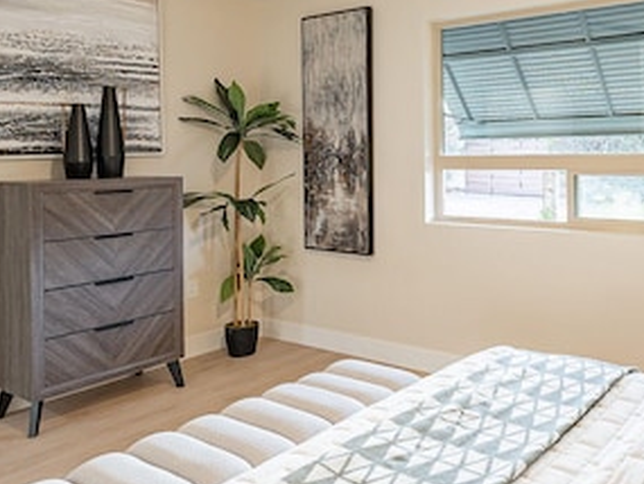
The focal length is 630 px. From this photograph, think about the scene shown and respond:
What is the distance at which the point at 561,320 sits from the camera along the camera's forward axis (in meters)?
3.31

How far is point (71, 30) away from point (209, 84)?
93cm

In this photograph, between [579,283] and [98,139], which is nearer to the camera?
[579,283]

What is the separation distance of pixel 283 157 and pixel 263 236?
587mm

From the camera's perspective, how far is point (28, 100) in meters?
3.88

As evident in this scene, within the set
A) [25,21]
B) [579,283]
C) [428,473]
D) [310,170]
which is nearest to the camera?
[428,473]

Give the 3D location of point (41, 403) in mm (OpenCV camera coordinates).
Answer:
(-1319, 765, 3749)

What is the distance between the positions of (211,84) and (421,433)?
3457mm

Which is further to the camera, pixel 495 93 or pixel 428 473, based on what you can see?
pixel 495 93

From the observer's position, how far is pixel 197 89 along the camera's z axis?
4.57 metres

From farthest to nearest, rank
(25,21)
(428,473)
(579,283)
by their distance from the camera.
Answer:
(25,21) > (579,283) > (428,473)

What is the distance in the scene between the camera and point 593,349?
319 cm

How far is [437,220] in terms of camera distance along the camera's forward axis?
3933 millimetres

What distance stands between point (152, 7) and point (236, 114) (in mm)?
841

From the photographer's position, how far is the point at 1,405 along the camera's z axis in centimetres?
394

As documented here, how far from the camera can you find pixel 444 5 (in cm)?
361

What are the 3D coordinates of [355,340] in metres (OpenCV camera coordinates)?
(0.27, 0.64, 4.40)

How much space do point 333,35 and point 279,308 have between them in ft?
6.64

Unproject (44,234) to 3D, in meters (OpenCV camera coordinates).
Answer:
(-1.30, -0.07, 3.57)

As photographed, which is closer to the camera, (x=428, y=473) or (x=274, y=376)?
(x=428, y=473)

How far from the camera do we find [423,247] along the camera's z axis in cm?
394

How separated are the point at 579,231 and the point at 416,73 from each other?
4.64 ft

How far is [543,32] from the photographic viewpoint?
329cm
